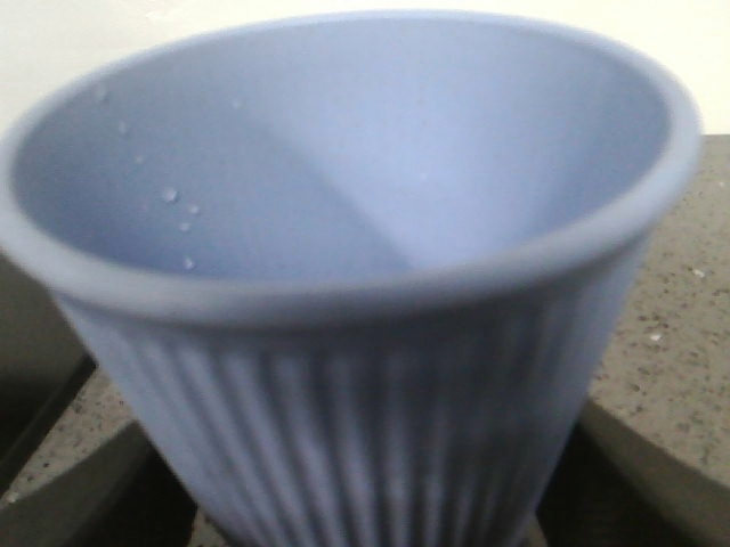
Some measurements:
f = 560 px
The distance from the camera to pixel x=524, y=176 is 10.1 cm.
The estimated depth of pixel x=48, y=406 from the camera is 16.8 cm.
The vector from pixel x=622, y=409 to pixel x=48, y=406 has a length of 16.7 cm.
